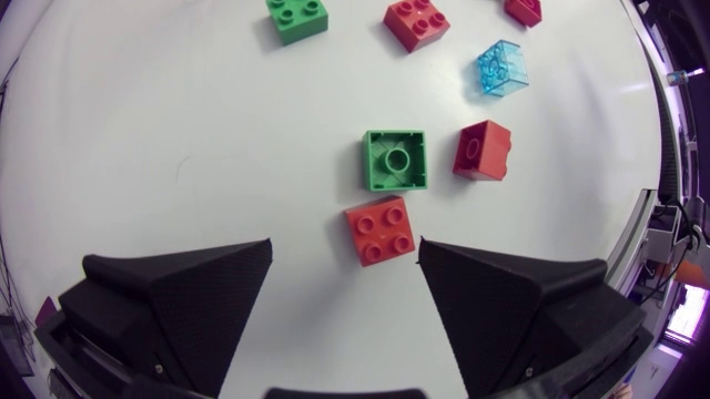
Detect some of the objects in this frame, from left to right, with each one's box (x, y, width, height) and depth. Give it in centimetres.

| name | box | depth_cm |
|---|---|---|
| green toy brick | [266, 0, 62, 45] | 12.7 |
| red toy brick | [345, 196, 70, 70] | 13.1 |
| green toy brick | [363, 131, 64, 61] | 13.7 |
| red toy brick | [384, 0, 66, 53] | 13.2 |
| red toy brick | [453, 121, 58, 60] | 12.4 |
| transparent blue toy brick | [477, 40, 52, 56] | 12.9 |

